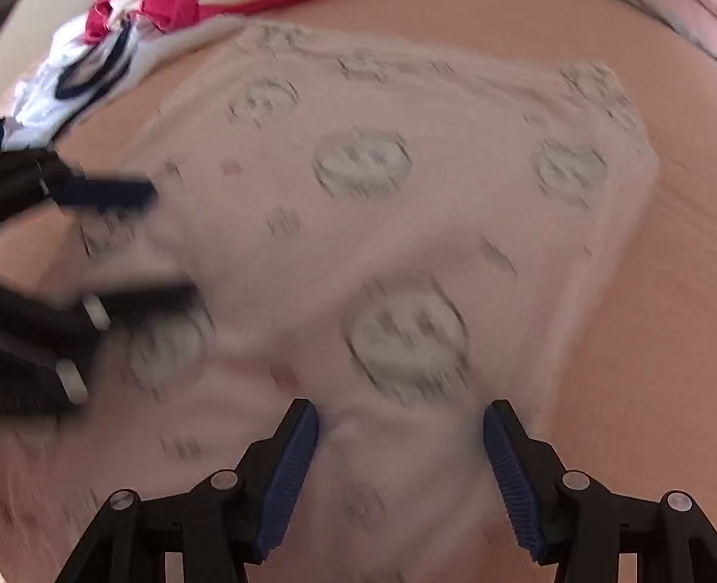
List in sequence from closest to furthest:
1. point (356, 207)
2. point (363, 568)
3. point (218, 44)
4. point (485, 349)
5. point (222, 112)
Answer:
1. point (363, 568)
2. point (485, 349)
3. point (356, 207)
4. point (222, 112)
5. point (218, 44)

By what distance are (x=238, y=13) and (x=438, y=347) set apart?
356 millimetres

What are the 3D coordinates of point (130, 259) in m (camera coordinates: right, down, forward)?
(-0.115, -0.017, 0.161)

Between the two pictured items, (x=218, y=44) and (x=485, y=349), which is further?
(x=218, y=44)

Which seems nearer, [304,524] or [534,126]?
[304,524]

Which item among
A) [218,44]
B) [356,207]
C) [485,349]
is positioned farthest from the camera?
[218,44]

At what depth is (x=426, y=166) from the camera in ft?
0.544

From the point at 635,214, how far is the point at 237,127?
22.4cm

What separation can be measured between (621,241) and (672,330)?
0.049m

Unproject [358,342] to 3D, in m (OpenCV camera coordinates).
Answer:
(0.000, 0.018, 0.133)

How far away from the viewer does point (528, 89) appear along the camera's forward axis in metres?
0.188

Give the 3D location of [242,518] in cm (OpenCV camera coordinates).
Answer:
(-2.6, 4.8, 6.6)

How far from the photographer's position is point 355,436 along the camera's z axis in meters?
0.118

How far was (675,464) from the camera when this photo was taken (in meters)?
0.099

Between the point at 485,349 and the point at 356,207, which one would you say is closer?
the point at 485,349

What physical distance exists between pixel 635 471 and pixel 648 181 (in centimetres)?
15.5

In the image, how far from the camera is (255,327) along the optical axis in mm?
139

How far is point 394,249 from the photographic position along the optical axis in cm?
14.8

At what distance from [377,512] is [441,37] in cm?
30.7

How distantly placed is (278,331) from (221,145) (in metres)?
0.121

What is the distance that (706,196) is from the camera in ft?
0.514

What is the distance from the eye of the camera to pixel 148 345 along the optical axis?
0.456 ft

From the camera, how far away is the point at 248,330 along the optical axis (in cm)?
13.8
